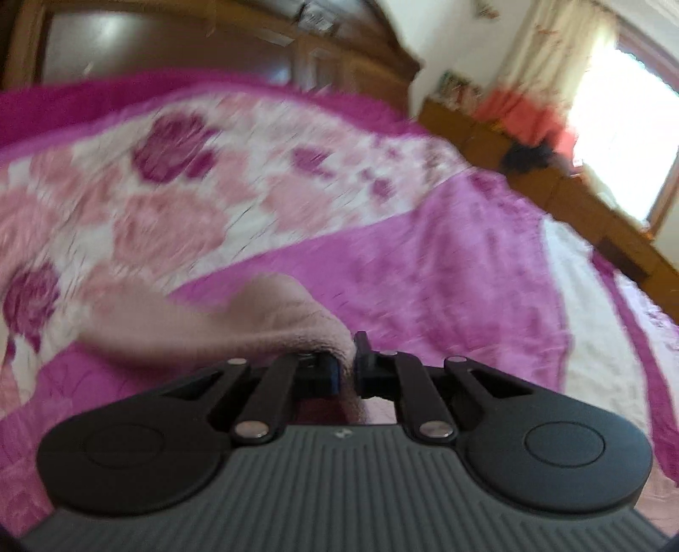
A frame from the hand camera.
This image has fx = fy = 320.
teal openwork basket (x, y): not in view
